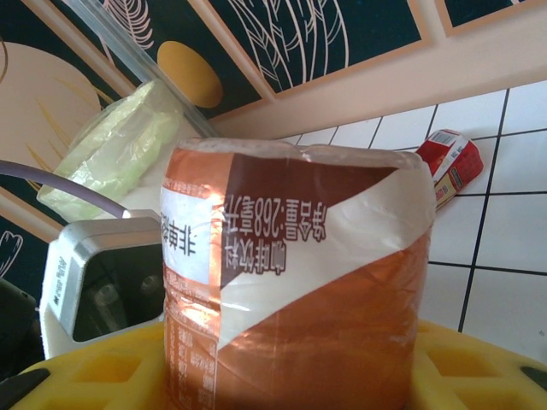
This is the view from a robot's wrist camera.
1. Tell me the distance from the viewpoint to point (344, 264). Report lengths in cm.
5.7 centimetres
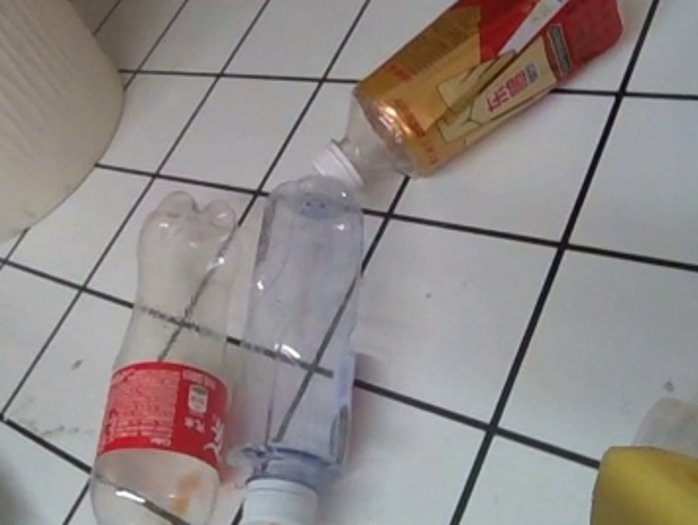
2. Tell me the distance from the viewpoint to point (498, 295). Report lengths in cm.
40.2 centimetres
